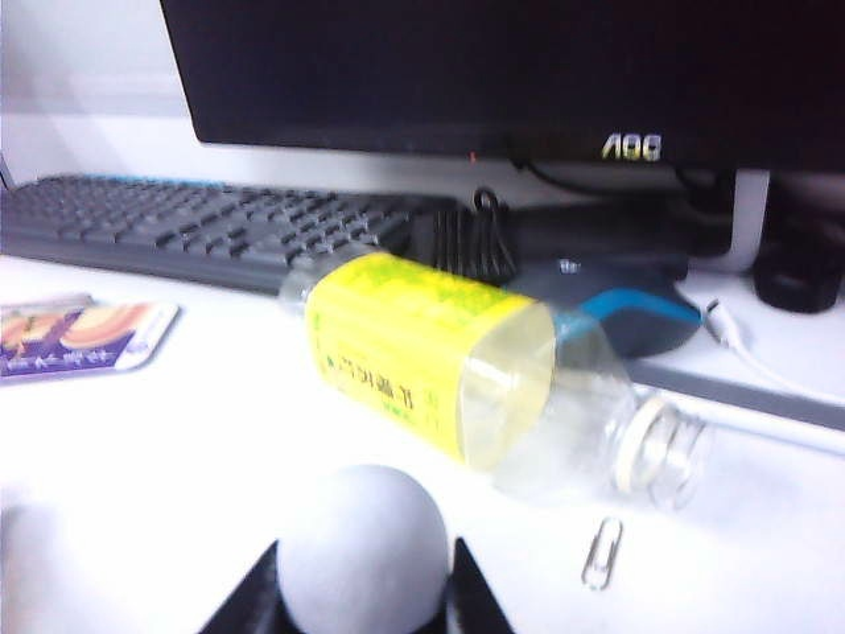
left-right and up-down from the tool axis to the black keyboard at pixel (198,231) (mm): 151 to the left; 81 down
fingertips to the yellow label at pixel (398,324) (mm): 125
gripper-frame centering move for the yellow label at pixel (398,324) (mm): 5 to the left; 34 down
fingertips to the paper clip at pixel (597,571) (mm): 113
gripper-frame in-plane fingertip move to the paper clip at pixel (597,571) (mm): 58 to the right; 80 down
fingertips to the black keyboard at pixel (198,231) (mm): 350
